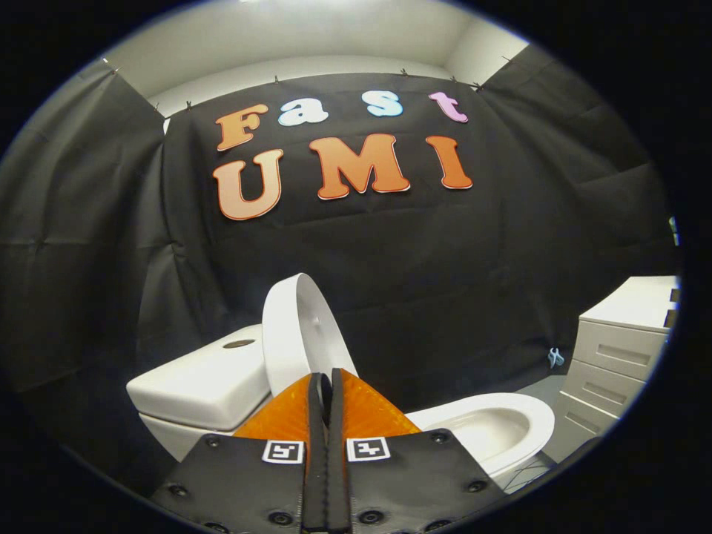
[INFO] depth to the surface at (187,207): 38.3 in
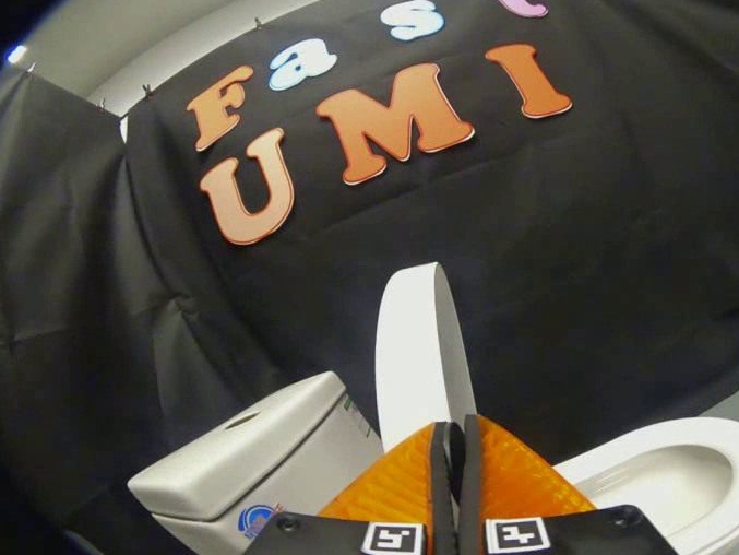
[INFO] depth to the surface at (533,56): 34.1 in
